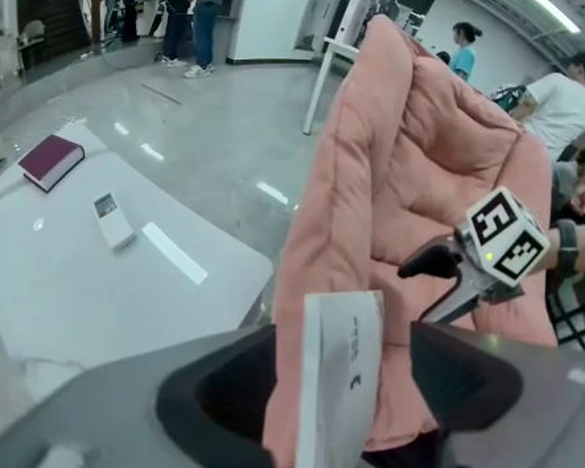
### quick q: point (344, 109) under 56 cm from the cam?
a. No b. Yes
b

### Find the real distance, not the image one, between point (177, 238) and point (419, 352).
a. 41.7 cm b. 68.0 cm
a

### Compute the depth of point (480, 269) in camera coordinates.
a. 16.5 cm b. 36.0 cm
a

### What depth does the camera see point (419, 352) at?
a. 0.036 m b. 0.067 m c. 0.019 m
b

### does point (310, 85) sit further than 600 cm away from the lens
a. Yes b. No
b

